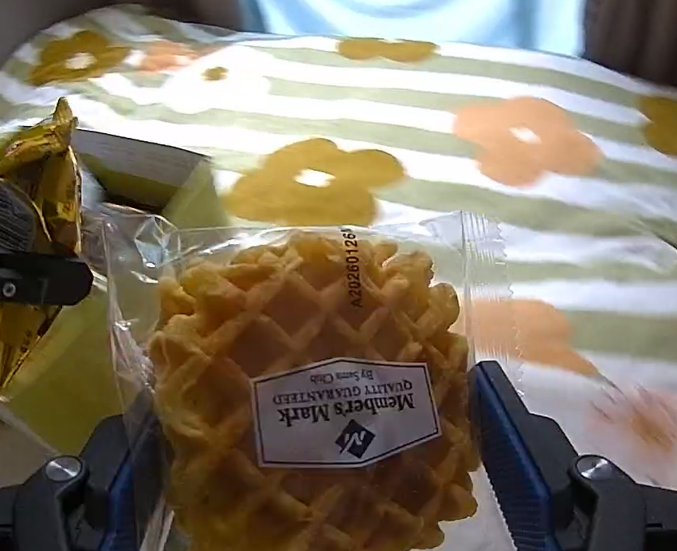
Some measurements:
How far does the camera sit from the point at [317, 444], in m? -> 0.096 m
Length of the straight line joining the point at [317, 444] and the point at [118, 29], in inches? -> 62.4 in
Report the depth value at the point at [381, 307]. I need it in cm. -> 11.3 cm
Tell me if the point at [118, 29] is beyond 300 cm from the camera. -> no
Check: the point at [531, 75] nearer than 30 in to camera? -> no
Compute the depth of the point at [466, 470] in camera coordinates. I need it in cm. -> 10.9 cm
